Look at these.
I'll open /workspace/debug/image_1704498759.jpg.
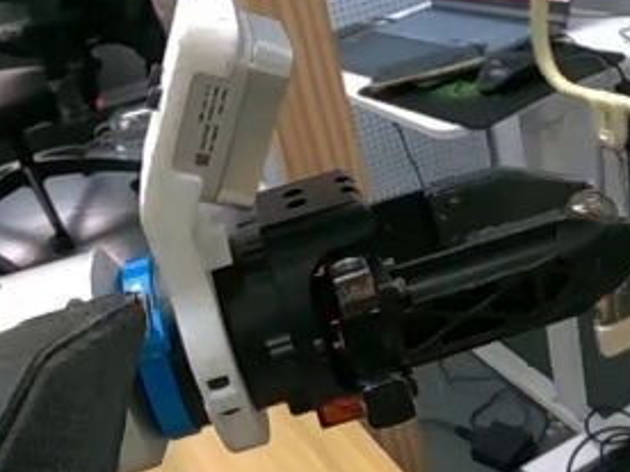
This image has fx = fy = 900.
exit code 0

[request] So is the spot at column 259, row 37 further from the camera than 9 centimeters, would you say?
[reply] Yes.
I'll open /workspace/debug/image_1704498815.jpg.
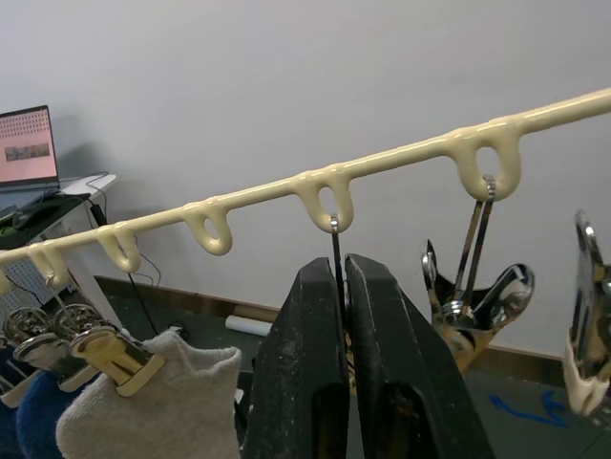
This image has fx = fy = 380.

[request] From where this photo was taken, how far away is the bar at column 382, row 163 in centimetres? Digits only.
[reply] 11.1
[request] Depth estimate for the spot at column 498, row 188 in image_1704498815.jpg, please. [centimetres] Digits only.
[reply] 10.9
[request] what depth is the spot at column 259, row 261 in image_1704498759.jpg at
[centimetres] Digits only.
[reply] 23.3
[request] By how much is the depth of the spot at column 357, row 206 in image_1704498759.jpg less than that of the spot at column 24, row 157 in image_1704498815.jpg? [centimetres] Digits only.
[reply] 80.0
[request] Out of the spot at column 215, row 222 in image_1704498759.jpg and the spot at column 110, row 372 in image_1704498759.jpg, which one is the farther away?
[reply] spot at column 215, row 222 in image_1704498759.jpg
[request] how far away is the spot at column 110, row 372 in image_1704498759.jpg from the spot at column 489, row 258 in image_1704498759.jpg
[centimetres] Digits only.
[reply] 15.6
